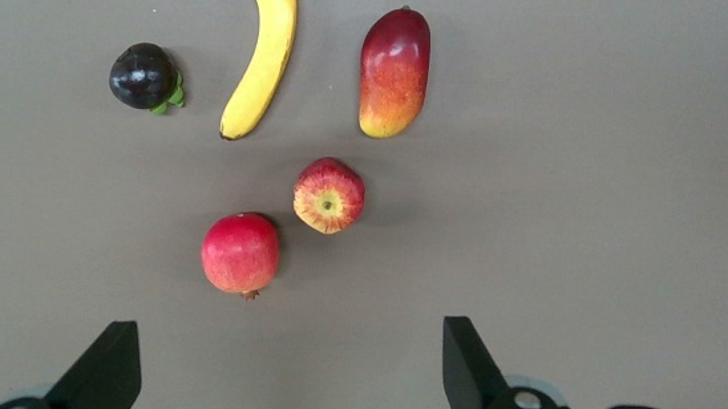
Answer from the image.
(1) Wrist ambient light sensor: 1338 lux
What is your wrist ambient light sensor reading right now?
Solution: My wrist ambient light sensor reads 1338 lux.
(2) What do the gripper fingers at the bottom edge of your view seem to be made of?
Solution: Dark plastic or rubber
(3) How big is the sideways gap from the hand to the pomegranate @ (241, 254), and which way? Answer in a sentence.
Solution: The side offset from the fingertips to the pomegranate @ (241, 254) works out to 71 mm left.
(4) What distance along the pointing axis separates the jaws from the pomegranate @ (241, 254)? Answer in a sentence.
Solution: Moving straight along its axis, the tool tip reaches the level of the pomegranate @ (241, 254) after 313 mm.
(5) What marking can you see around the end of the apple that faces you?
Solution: It has a pale yellow patch with streaks spreading out into the red skin.
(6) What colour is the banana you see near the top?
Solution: Yellow
